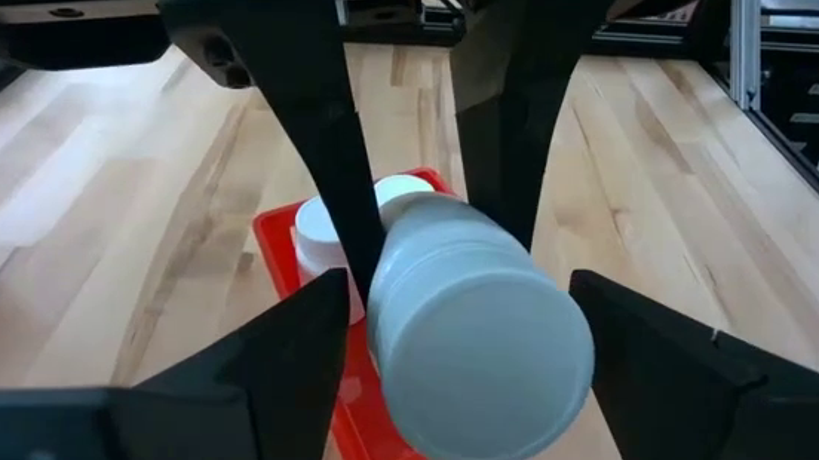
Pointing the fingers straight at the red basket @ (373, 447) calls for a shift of 0.032 metres to the left and 0.133 metres down.
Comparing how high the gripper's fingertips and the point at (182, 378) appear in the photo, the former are higher.
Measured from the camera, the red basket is 0.231 metres away.
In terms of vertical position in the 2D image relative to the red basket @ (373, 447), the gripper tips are further up.
